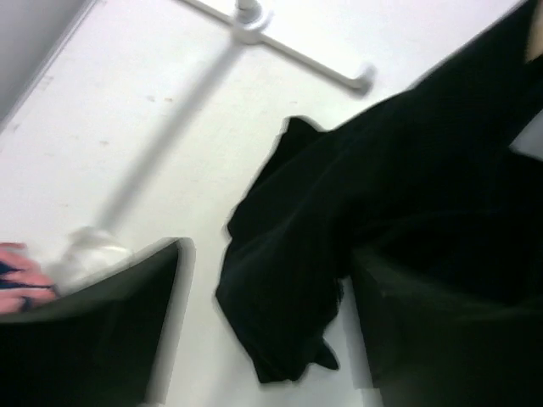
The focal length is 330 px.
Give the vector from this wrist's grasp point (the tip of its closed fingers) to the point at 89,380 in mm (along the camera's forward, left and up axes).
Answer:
(-80, 33, -20)

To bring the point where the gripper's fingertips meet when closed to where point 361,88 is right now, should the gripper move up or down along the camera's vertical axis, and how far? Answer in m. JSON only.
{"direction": "up", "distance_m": 0.168}

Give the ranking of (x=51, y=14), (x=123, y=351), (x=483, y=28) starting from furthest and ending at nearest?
1. (x=51, y=14)
2. (x=483, y=28)
3. (x=123, y=351)

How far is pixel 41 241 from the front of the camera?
1.436ft

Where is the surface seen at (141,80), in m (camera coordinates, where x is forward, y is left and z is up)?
(0.469, 0.189, 0.182)

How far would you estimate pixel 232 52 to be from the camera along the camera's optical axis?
458 millimetres

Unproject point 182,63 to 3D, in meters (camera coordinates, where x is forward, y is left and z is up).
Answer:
(0.465, 0.128, 0.205)

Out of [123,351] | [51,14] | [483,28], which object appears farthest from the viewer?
[51,14]

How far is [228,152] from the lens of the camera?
427 mm

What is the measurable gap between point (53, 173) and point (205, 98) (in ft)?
0.78

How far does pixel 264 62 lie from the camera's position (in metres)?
0.45

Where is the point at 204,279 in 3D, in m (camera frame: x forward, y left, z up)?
(0.397, 0.082, -0.086)

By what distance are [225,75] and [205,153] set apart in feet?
0.38

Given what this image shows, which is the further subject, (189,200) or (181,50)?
(181,50)

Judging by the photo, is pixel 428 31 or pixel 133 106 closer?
pixel 428 31

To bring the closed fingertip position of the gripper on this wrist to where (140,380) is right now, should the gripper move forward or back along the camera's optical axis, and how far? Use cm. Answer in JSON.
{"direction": "back", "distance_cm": 5.6}

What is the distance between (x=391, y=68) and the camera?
16.52 inches

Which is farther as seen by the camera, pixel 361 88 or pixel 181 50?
pixel 181 50

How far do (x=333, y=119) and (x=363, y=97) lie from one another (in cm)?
4.8

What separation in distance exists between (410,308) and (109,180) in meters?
0.45

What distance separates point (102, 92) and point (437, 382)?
53.7cm

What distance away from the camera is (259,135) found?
42.6 cm

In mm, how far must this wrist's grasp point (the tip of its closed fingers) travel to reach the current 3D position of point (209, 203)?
278

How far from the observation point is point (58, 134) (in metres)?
0.47

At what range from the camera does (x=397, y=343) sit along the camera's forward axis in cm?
7.4

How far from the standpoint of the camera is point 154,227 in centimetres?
42.0

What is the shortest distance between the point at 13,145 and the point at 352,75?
0.49 m
